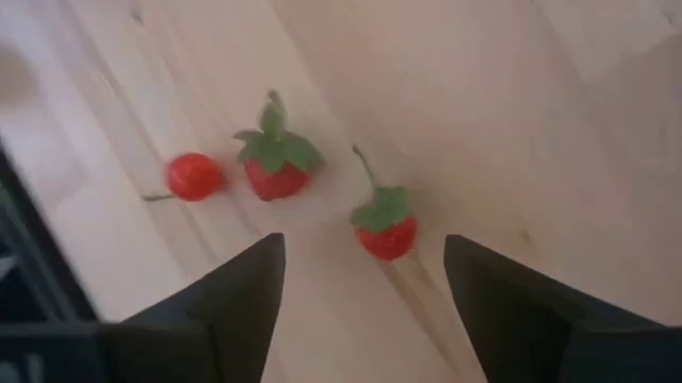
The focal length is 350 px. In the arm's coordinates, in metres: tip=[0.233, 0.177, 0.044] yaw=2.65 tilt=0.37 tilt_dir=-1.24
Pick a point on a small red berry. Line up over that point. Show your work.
Small red berry: at (193, 176)
Where the gripper would land: (390, 225)
Offset right in the picture ≈ -0.092 m
Offset up in the picture ≈ 0.019 m
Picture right, in the arm's axes = (cos(yaw), sin(yaw)) = (cos(2.65), sin(2.65)) = (-0.882, 0.472)
Picture up, in the arm's axes = (-sin(yaw), cos(yaw)) = (-0.472, -0.882)
Move = offset right * picture right + offset up * picture up = -0.092 * (-0.882, 0.472) + 0.019 * (-0.472, -0.882) = (0.072, -0.060) m
Goal = tip + move = (0.233, 0.177) + (0.072, -0.060) = (0.305, 0.117) m
Distance to move = sqrt(0.072^2 + (-0.060)^2) = 0.094 m
Lined up before moving (within 0.02 m)? 0.094 >= 0.02, so no
